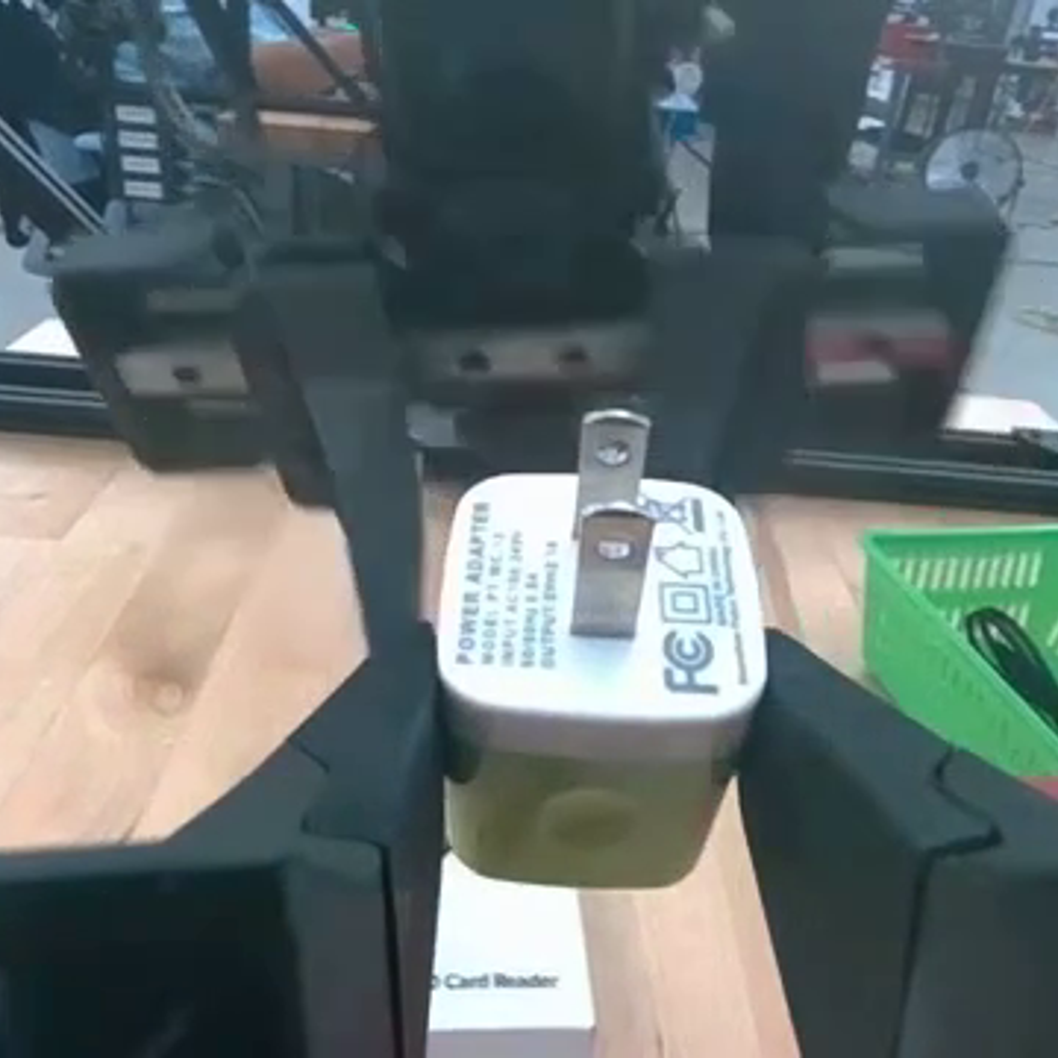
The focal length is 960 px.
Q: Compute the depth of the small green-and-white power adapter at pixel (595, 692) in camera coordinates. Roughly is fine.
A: 9 centimetres
